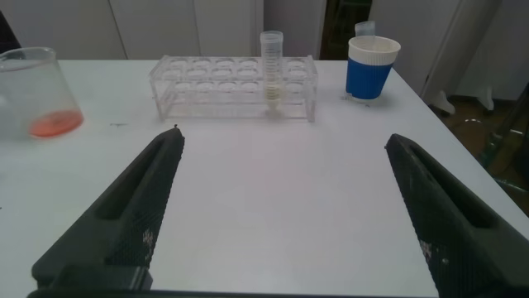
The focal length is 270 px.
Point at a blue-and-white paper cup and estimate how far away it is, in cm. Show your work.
Position in the image: (364, 46)
Edge pixels: (371, 99), (375, 36)
Apparent size = √((375 − 371)² + (99 − 36)²) = 63 px
Real size ≈ 10.1 cm
Distance = focal length × real size ÷ apparent size = 270 × 10.1 ÷ 63 = 43.3 cm
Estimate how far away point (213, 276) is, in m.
0.23
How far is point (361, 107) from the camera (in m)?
0.45
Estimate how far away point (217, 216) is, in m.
0.28
